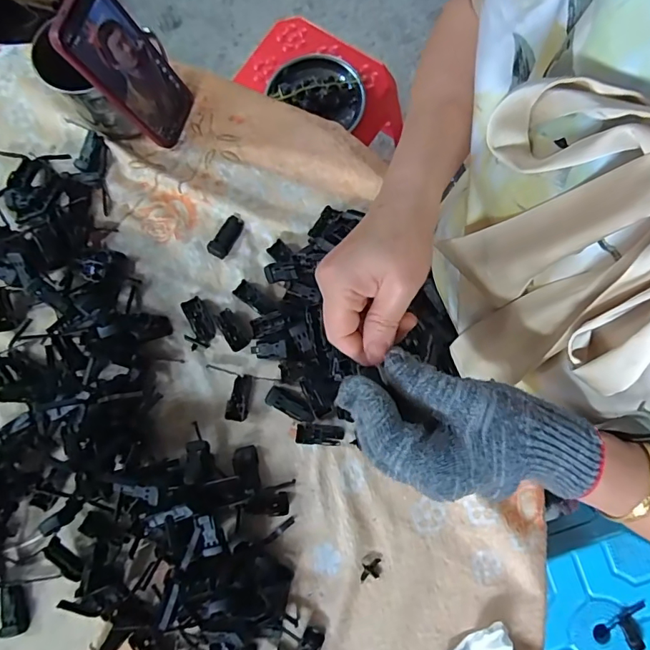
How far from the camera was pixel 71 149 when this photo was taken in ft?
1.912

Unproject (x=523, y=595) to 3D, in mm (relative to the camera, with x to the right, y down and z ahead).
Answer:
(201, 273, 456)

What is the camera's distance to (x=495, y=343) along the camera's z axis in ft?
1.108

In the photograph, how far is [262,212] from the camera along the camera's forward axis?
53.6 centimetres

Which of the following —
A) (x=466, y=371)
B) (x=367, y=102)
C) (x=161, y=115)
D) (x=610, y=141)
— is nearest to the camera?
(x=610, y=141)

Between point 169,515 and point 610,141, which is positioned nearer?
point 610,141

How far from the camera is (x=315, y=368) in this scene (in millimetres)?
489

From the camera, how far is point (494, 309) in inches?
12.72

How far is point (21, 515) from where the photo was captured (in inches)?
20.29

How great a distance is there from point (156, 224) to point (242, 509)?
325mm

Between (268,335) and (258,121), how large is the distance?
262 mm

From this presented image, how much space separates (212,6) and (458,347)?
167.4 centimetres

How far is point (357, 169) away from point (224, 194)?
15.5 centimetres

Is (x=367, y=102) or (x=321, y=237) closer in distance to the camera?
(x=321, y=237)

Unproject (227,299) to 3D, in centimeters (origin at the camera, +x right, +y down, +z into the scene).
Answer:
(-10.5, -2.8, 52.7)

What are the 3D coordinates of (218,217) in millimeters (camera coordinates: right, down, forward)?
(-119, -124, 548)

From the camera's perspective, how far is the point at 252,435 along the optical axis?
1.656 ft

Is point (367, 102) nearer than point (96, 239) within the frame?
No

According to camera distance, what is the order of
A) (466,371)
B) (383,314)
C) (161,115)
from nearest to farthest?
(383,314), (466,371), (161,115)

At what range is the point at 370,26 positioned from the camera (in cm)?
147.3

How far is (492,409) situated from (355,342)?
88 mm

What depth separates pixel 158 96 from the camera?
53.0 centimetres

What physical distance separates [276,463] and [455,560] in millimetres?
209
